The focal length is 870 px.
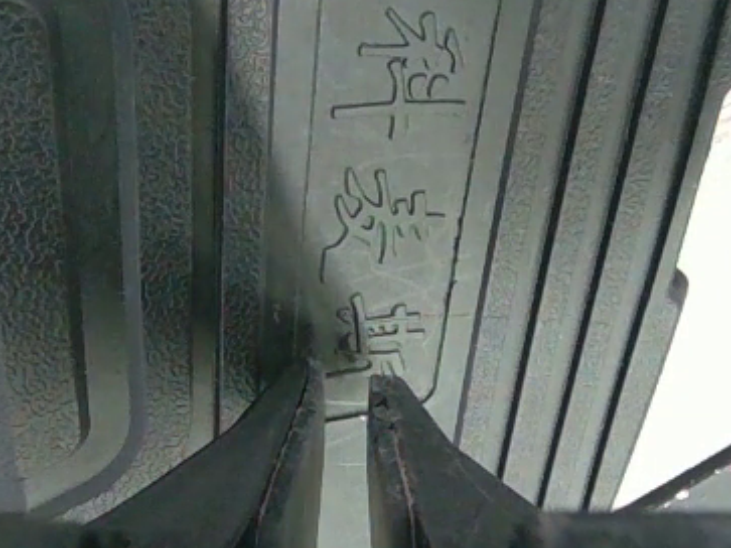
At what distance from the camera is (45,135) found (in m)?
0.111

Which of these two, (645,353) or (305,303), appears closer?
(305,303)

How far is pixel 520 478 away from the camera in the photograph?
178 mm

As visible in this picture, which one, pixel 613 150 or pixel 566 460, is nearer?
pixel 613 150

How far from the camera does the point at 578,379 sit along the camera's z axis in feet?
0.556

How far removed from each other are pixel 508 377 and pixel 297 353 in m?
0.043

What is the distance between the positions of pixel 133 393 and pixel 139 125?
4.3cm

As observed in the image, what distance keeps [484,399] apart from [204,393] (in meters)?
0.054

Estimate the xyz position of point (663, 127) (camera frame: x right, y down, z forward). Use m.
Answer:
(0.050, -0.025, 0.147)

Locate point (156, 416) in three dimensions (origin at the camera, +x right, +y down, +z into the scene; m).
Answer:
(-0.033, 0.023, 0.138)

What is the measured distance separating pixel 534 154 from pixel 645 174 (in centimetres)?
2.3

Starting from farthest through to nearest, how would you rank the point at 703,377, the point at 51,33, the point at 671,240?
the point at 703,377 → the point at 671,240 → the point at 51,33

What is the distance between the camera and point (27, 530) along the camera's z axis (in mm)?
34

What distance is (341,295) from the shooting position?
0.142m

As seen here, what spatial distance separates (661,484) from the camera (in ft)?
1.064

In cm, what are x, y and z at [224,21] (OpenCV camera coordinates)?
(-1.9, -3.3, 11.4)

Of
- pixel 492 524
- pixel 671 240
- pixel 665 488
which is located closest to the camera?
pixel 492 524

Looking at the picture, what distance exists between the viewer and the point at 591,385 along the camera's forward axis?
171 mm

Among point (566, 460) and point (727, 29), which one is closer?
point (727, 29)

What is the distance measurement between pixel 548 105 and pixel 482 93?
12 mm

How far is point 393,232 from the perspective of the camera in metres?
0.140

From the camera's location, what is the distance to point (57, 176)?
4.50 inches
